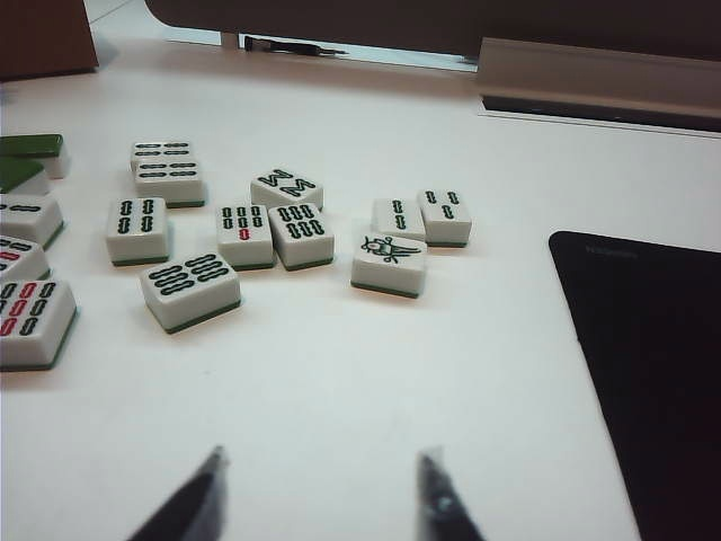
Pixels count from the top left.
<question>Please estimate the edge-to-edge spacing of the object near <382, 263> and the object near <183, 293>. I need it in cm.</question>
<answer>7</answer>
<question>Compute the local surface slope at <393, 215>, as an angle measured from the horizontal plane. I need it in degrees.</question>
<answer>0</answer>
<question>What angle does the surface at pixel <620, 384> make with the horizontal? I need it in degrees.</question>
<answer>1</answer>
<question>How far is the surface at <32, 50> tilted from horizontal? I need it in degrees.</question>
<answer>86</answer>
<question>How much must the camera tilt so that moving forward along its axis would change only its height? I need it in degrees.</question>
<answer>52</answer>
